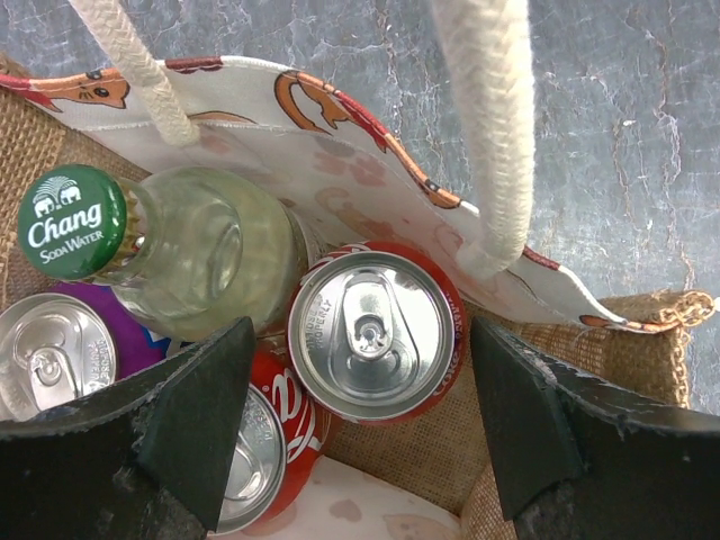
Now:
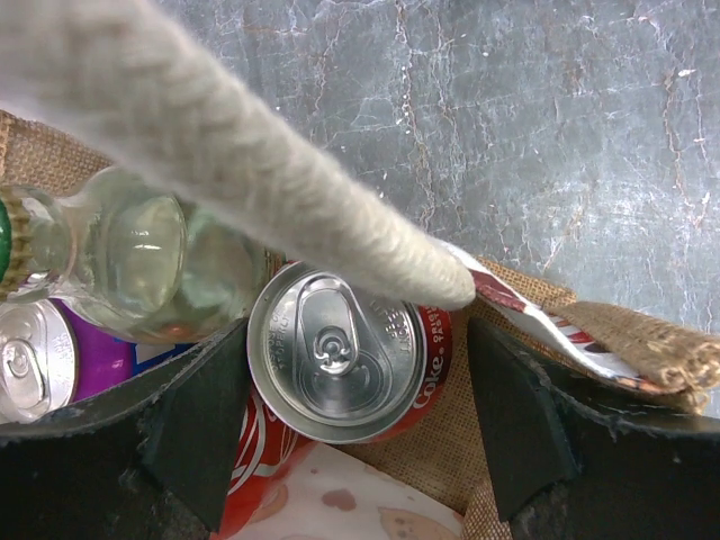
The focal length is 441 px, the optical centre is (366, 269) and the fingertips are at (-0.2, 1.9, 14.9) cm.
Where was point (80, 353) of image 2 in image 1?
[119, 355]
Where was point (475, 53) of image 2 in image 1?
[457, 97]
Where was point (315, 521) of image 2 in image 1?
[327, 531]
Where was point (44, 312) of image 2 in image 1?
[81, 317]
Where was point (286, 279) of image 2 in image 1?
[331, 269]
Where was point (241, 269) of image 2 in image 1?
[286, 264]
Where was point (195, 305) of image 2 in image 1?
[245, 296]
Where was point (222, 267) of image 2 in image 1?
[272, 261]
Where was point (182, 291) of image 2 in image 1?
[238, 283]
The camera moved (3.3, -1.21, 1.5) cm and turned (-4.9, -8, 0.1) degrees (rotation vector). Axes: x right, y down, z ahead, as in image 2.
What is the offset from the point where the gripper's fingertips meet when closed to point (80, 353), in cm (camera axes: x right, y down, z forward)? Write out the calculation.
In image 1: (119, 355)
Lens distortion: small
Corrected for the turn = (119, 355) rotated by (4.9, 8, -0.1) degrees = (197, 313)
Shift in x = 197 - 80 = 117 px
Pixels from centre = 197 - 366 = -169 px
Depth = (focal length * move right - pixels from centre * move ahead) / shift = (441 * 3.3 - (-169) * 1.5) / 117 = (1455.3 - (-253.5)) / 117 = 1708.8 / 117 = 14.6 cm
Right of the camera = (x - centre x) * depth / focal length = (80 - 366) * 14.6 / 441 = -9.5 cm
Down from the camera = (y - centre y) * depth / focal length = (353 - 269) * 14.6 / 441 = 2.8 cm
From the fingertips = (right, down, depth) - fingertips = (-9.5, 2.8, 14.6) - (-0.2, 1.9, 14.9) = (-9.3, 0.9, -0.3) cm
Between the fingers? no
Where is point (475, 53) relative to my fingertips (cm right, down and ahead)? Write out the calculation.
In image 1: (457, 97)
Lens distortion: small
Corrected for the turn = (457, 97) rotated by (4.9, 8, -0.1) degrees = (528, 43)
Shift in x = 528 - 475 = 53 px
Pixels from centre = 528 - 366 = 162 px
Depth = (focal length * move right - pixels from centre * move ahead) / shift = (441 * 3.3 - 162 * 1.5) / 53 = (1455.3 - 243) / 53 = 1212.3 / 53 = 22.9 cm
Right of the camera = (x - centre x) * depth / focal length = (475 - 366) * 22.9 / 441 = 5.7 cm
Down from the camera = (y - centre y) * depth / focal length = (53 - 269) * 22.9 / 441 = -11.2 cm
From the fingertips = (right, down, depth) - fingertips = (5.7, -11.2, 22.9) - (-0.2, 1.9, 14.9) = (5.9, -13.1, 8.0) cm
Between the fingers? no
